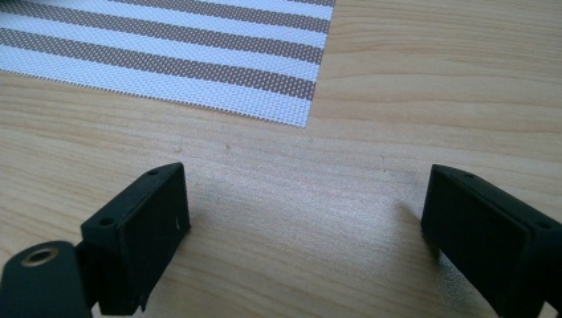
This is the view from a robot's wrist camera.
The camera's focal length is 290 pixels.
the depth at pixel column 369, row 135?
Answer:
11.8 cm.
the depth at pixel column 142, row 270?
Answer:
6.3 cm.
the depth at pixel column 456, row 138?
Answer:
11.8 cm.
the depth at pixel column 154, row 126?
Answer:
12.0 cm.
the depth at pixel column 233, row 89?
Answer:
12.9 cm.
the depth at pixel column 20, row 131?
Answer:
11.9 cm.
